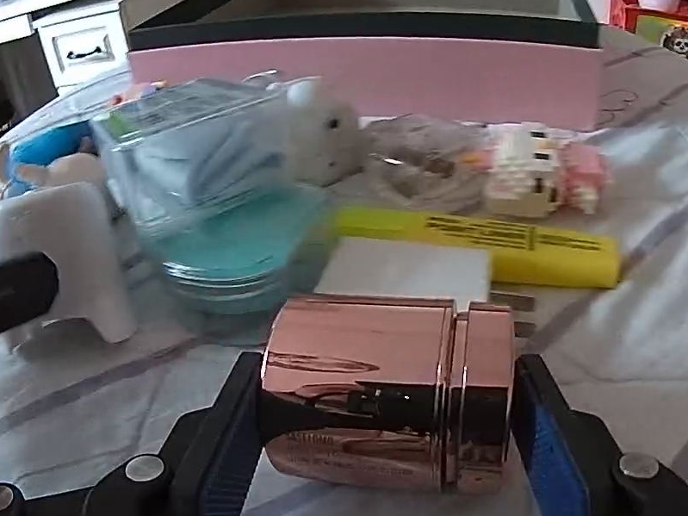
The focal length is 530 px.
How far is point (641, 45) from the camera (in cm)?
37.2
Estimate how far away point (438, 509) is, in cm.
11.3
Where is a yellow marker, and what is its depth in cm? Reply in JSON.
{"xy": [528, 256], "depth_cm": 17.0}
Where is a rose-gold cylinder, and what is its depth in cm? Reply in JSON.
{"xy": [404, 384], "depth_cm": 10.1}
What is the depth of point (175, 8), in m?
0.33
